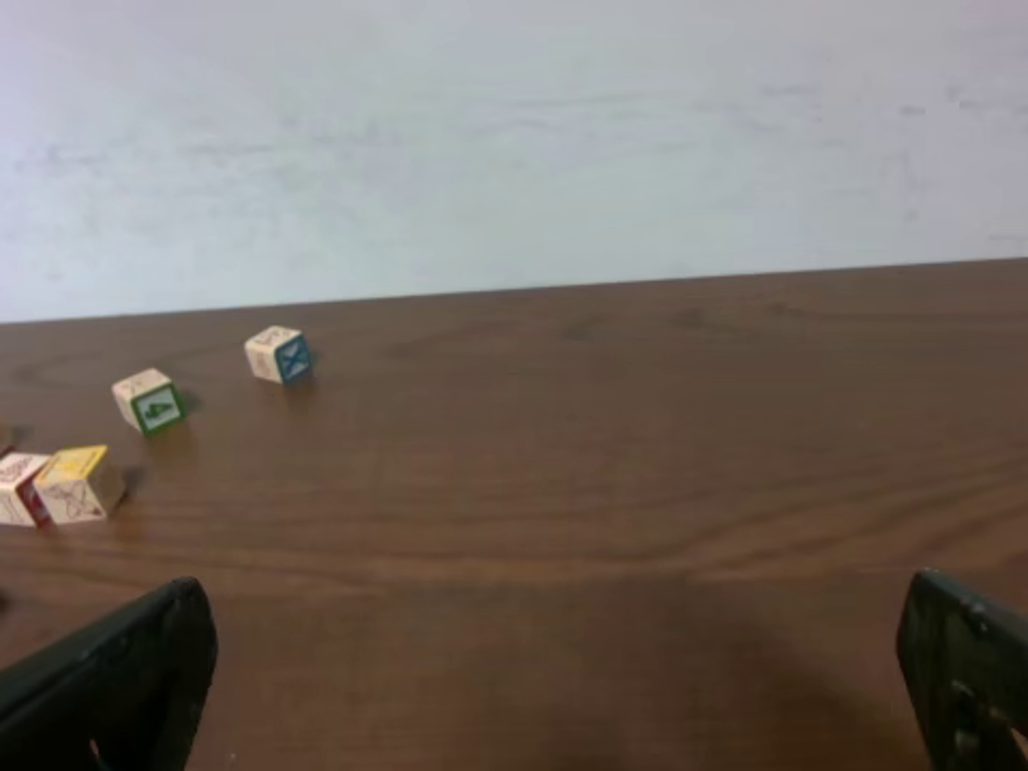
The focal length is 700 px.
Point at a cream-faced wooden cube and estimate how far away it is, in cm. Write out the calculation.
Position in the image: (80, 482)
Opposite edges: (75, 448), (84, 520)
Size in the image = sqrt((84 - 75)^2 + (520 - 448)^2) = 73 px
True size: about 4.0 cm
Depth = focal length * true size / size in the image = 700 * 4.0 / 73 = 38.4 cm
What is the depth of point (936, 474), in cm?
36.4
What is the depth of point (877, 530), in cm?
33.4
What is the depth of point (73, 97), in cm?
54.2
